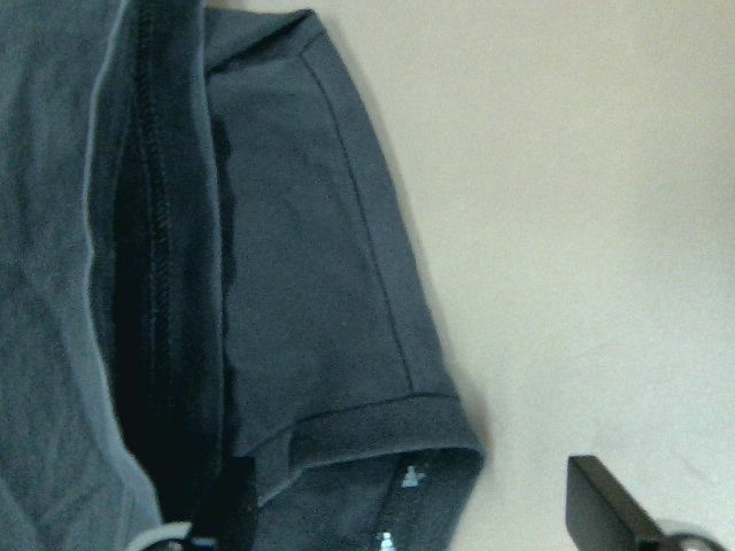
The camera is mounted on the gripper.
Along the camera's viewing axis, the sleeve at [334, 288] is twenty-two centimetres out.
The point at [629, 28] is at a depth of twenty-two centimetres.
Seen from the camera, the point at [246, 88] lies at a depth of twenty-three centimetres.
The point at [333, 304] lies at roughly twenty-two centimetres from the camera.
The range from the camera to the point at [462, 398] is twenty-one centimetres.
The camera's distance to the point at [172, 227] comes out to twenty-two centimetres.
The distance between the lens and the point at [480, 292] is twenty-two centimetres.
